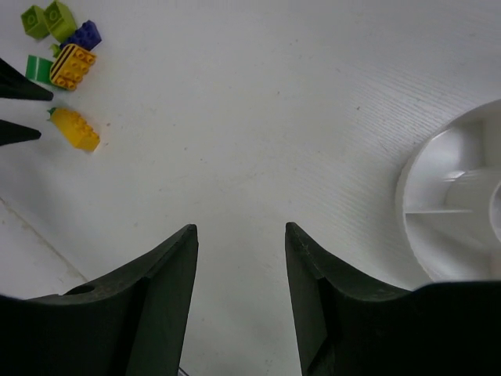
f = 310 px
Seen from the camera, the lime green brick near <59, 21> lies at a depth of 42.6 centimetres.
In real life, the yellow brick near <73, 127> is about 7.0 centimetres long.
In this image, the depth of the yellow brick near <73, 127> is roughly 40.5 centimetres.
